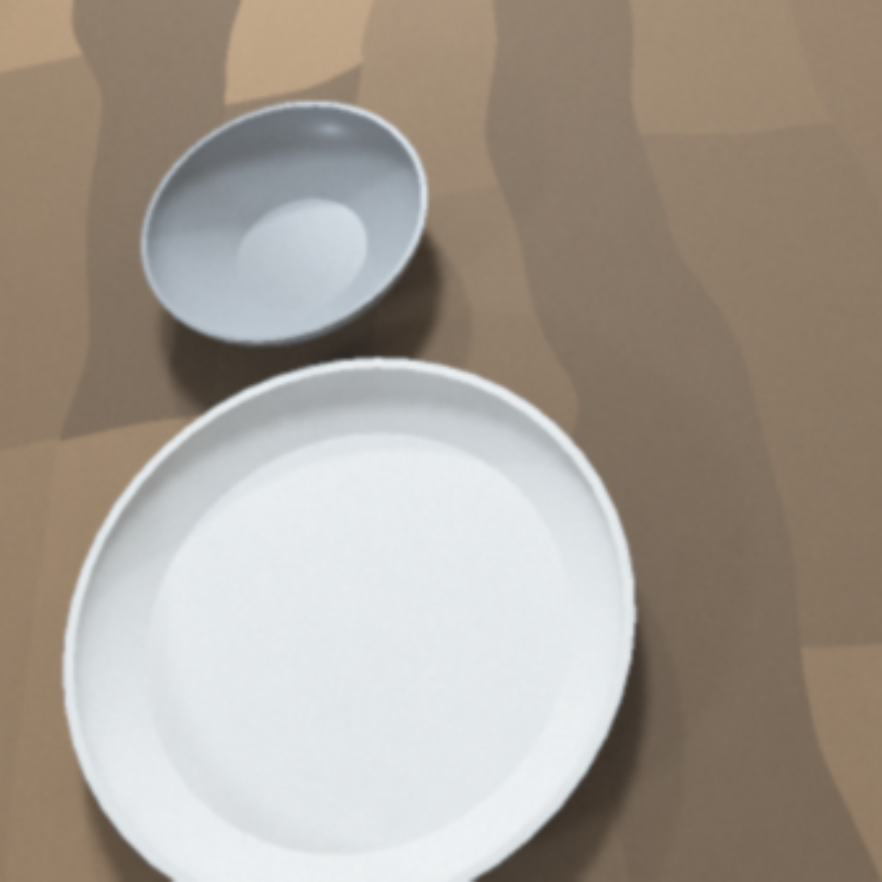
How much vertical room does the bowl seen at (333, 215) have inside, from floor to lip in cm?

Approx. 2 centimeters

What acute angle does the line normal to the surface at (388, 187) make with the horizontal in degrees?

Approx. 54 degrees

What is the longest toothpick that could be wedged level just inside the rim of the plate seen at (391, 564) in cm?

Approx. 14 centimeters

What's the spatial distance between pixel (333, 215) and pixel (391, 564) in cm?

Approx. 12 centimeters

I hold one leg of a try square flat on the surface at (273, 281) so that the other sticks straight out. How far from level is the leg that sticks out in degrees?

Approx. 90 degrees

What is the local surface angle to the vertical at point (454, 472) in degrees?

Approx. 90 degrees

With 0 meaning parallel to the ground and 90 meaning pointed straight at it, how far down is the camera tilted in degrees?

Approx. 60 degrees

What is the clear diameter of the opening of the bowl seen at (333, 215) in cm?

Approx. 8 centimeters

